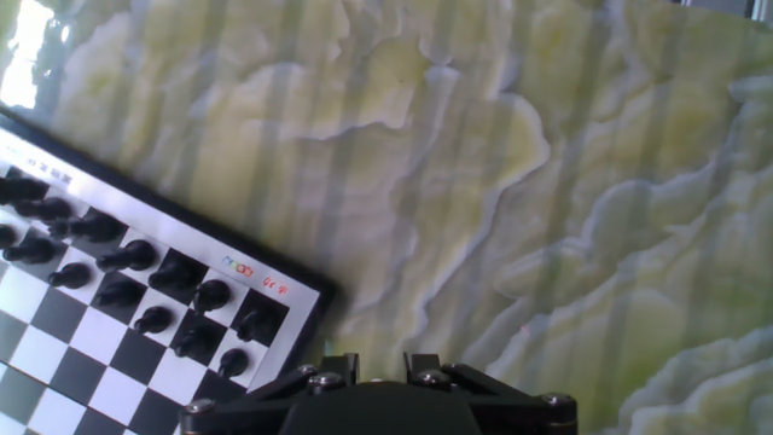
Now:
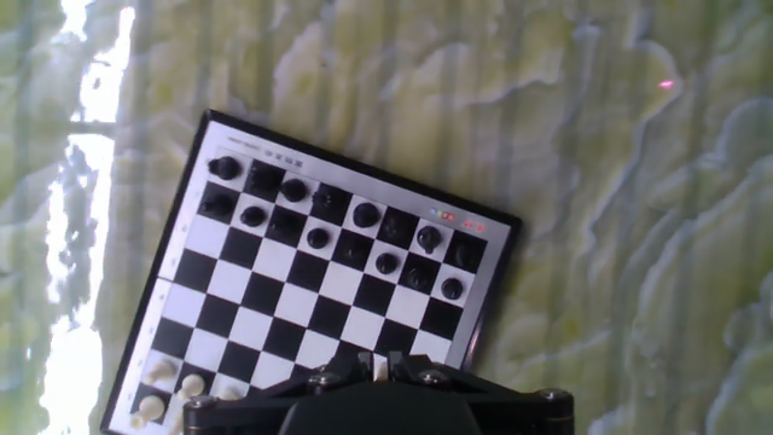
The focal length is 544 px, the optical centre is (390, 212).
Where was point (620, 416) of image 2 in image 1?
out of view
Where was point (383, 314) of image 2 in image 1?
[146, 383]
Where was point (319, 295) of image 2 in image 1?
[69, 347]
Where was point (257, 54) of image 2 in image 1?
[48, 41]
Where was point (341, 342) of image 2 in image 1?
[88, 409]
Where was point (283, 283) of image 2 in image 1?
[26, 325]
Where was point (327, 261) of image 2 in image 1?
[85, 306]
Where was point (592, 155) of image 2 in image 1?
[435, 219]
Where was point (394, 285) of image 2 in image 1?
[164, 348]
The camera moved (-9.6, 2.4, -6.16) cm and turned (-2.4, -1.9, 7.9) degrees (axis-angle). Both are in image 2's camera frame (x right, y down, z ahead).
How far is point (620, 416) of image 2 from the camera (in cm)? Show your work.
Same point in image 1: out of view, so can't triangulate
Depth by eye ≈ 35.7 cm
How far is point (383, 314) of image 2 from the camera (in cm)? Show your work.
Same point in image 1: (146, 383)
Lens distortion: small
With the camera's turn undone = (146, 383) rotated by (2.4, 1.9, -7.9) degrees = (194, 386)
Disparity in x = 194 - 383 = -189 px
Pixels from centre = 194 - 390 = -196 px
Depth = (focal length × move right - pixels from centre × move ahead) / disparity = (544 × (-9.6) - (-196) × (-6.16)) / (-189) = (-5222.4 - 1207.36) / (-189) = -6429.76 / (-189) = 34.0 cm
